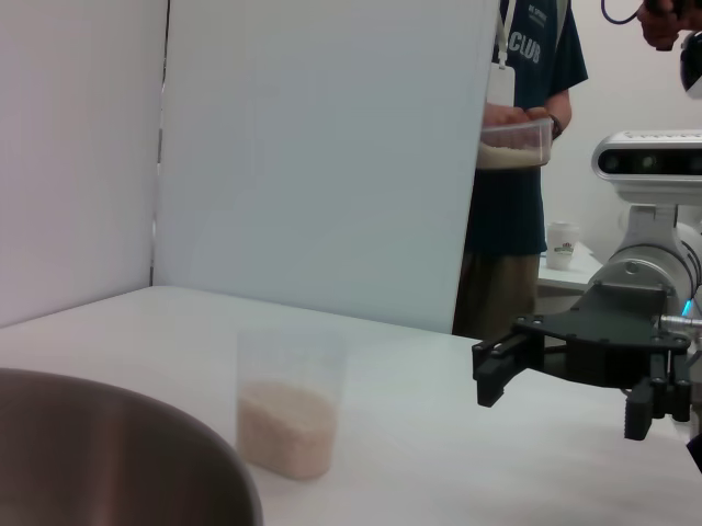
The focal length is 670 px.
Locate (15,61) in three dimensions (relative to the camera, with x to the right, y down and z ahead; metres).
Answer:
(-0.285, -0.178, 0.587)

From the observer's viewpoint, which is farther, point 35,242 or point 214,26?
point 214,26

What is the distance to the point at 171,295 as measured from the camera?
82.1 centimetres

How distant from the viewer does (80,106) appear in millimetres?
681

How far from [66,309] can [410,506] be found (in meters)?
0.47

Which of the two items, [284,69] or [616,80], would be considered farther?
[616,80]

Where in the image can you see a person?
(507, 214)

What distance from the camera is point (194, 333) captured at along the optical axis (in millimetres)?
673

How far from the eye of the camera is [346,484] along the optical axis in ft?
1.30

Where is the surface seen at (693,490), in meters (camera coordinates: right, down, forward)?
(0.230, 0.148, 0.443)

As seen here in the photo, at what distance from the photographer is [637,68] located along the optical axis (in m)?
1.94

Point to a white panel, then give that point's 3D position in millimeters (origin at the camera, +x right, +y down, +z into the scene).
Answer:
(317, 155), at (-31, -132, 796)

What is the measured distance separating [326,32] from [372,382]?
42.1 centimetres

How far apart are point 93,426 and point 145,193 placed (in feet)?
1.75

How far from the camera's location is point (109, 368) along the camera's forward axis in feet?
1.79

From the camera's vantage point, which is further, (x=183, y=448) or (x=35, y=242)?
(x=35, y=242)

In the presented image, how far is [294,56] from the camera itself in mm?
787

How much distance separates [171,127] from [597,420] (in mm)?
593

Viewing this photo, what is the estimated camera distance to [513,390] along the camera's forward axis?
60.4 centimetres
